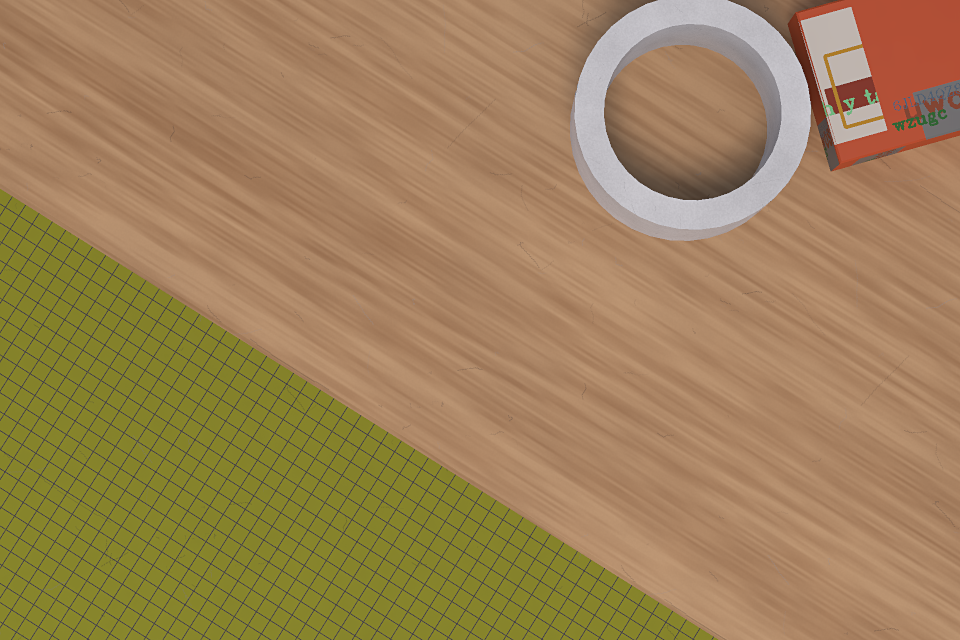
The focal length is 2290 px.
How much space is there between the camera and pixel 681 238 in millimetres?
1012

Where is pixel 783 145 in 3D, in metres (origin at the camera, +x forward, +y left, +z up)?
(0.976, -0.129, 0.074)

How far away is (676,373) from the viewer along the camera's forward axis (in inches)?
40.07

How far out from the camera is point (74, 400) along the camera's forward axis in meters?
1.71

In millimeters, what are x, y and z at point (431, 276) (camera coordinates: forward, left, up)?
(1020, 22, 19)

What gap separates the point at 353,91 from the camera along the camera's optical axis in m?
1.03

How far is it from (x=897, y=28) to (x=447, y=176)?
0.21 m

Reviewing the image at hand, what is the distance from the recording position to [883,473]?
1.01m

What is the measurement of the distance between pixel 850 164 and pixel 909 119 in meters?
0.03

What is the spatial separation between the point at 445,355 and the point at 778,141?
0.574ft

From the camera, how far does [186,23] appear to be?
1027 mm

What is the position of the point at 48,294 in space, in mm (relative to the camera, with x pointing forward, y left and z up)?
(1716, 324, 19)

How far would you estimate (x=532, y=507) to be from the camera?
1.01m

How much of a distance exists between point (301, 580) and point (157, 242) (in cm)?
71.9

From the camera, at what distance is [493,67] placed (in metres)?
1.03

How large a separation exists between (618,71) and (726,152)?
0.06m

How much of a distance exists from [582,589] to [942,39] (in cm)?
78.4

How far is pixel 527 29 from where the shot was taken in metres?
1.03
